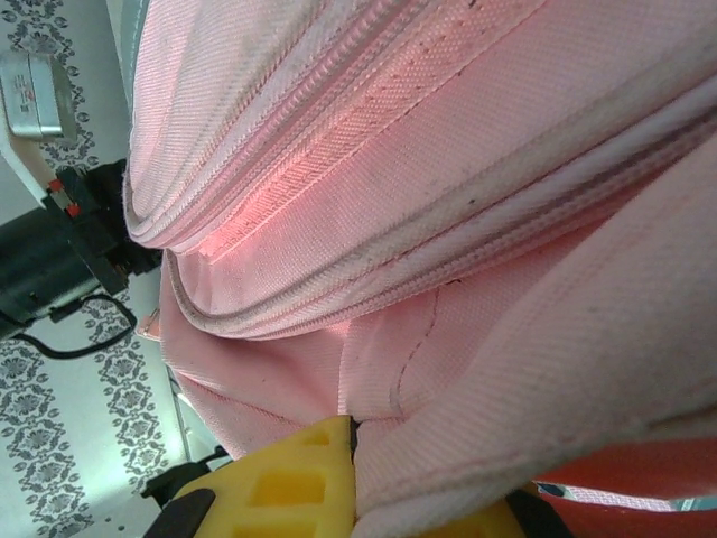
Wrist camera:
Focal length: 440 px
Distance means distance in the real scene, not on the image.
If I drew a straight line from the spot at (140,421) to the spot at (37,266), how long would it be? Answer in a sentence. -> Between the spot at (140,421) and the spot at (37,266), the distance is 24.1 in.
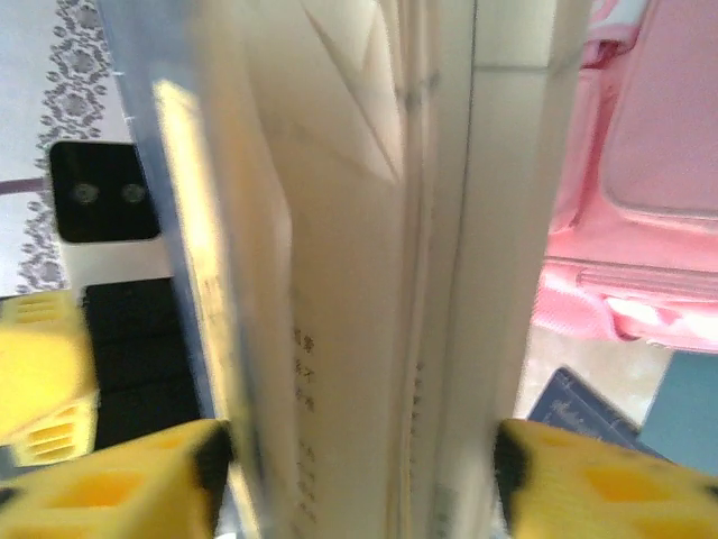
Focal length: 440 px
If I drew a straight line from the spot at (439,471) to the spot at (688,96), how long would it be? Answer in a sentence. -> Between the spot at (439,471) and the spot at (688,96), the distance is 9.8 in.
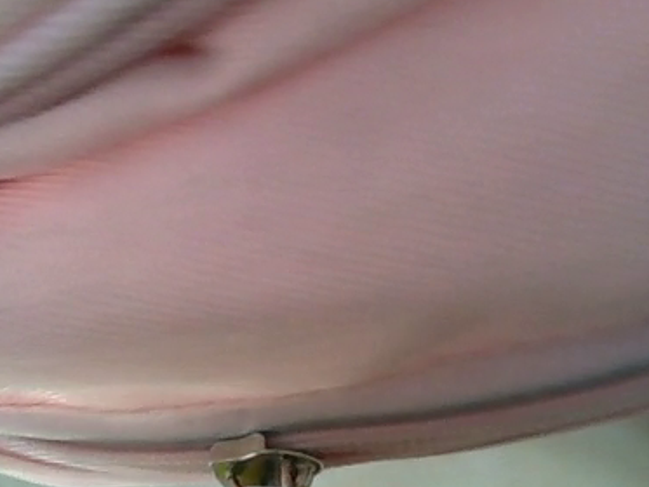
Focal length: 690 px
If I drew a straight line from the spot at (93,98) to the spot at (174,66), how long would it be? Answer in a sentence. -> Between the spot at (93,98) and the spot at (174,66), the distance is 0.3 in.
